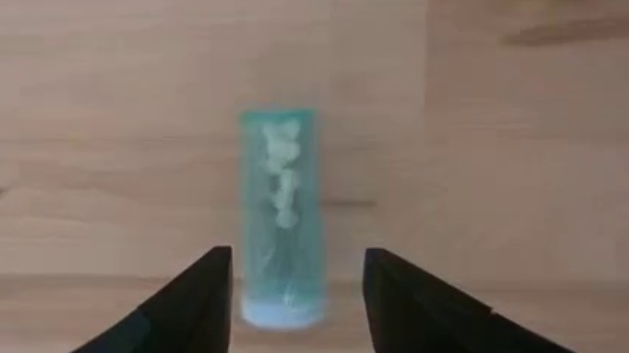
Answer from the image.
how far away is the pale teal bottle seen at <279, 206> from the spot at pixel <483, 328>
(Unit: centimetres) A rough figure will do. Use a full sentence.
In the real scene, the spot at pixel <483, 328> and the pale teal bottle seen at <279, 206> are separated by 9 cm, point to point.

The pale teal bottle seen at <279, 206> — depth in centimetres? A rough figure will do. Use a full sentence.
From the look of it, the pale teal bottle seen at <279, 206> is 15 cm from the camera.

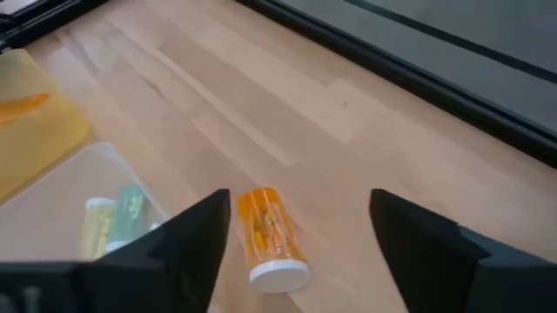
how far away is the spot at pixel <464, 101> from the spot at pixel <501, 210>
(Unit: centimetres) A rough figure will do. Use a full sentence.
In the real scene, the spot at pixel <501, 210> and the spot at pixel <464, 101> are separated by 12 cm, point to point.

The orange medicine bottle seen at <267, 235> — depth in centimetres? A rough figure will do. Use a full sentence.
From the look of it, the orange medicine bottle seen at <267, 235> is 21 cm from the camera.

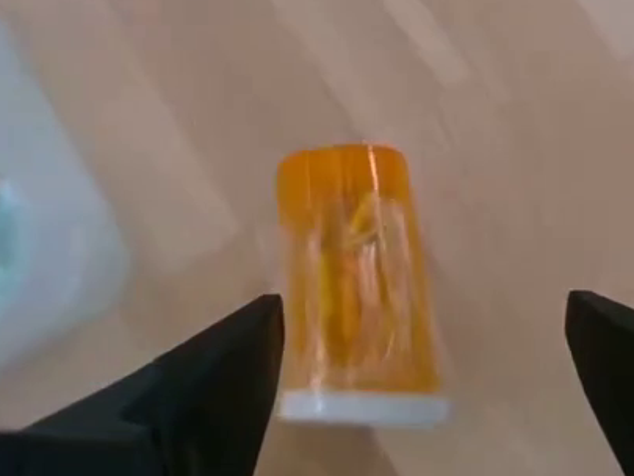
how far away is the orange medicine bottle seen at <351, 282> from the white cap seen at <359, 409>
(Unit: centimetres) A rough figure will do. Use a full sentence.
In the real scene, the white cap seen at <359, 409> and the orange medicine bottle seen at <351, 282> are separated by 3 cm, point to point.

The white cap seen at <359, 409> — depth in centimetres? A rough figure will do. Use a full sentence.
From the look of it, the white cap seen at <359, 409> is 12 cm from the camera.

